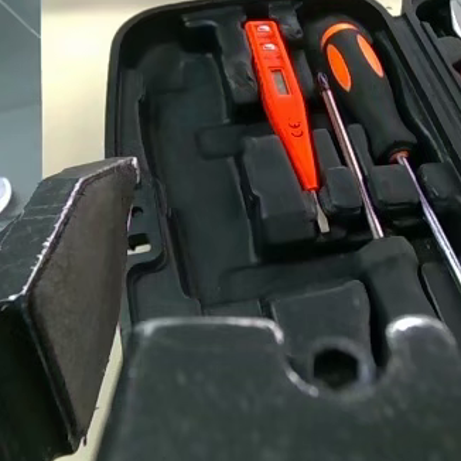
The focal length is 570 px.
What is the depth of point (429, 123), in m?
0.246
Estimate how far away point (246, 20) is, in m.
0.290
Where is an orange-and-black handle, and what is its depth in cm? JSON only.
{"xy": [359, 84], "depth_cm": 25.6}
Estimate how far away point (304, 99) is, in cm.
26.3
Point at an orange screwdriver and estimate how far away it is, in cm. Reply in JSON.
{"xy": [277, 85], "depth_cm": 25.7}
